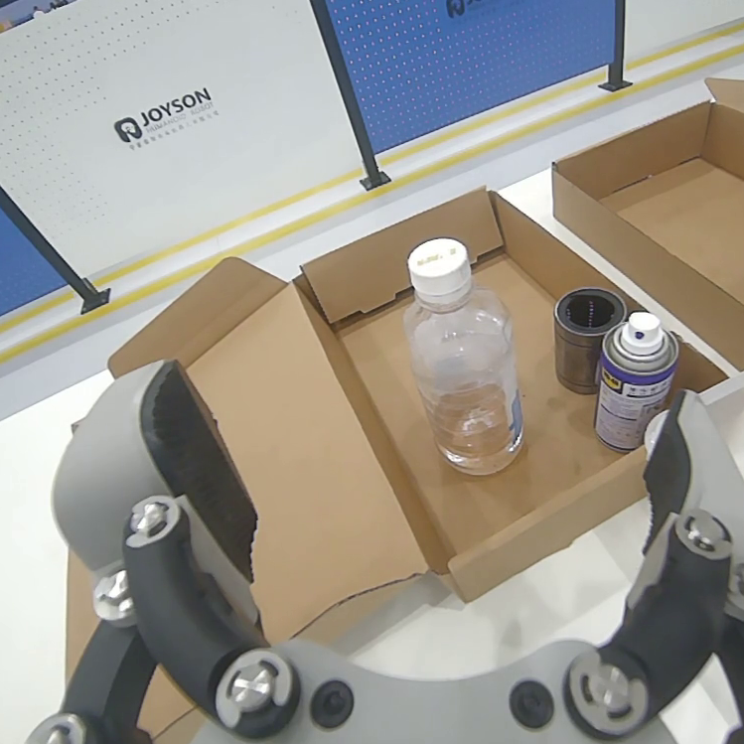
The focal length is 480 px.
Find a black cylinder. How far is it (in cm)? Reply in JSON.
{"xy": [584, 313], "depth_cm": 36.4}
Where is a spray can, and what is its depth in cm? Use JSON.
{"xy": [637, 360], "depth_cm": 27.9}
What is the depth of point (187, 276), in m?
2.21
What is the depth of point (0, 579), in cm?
38.0
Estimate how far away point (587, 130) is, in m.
2.30
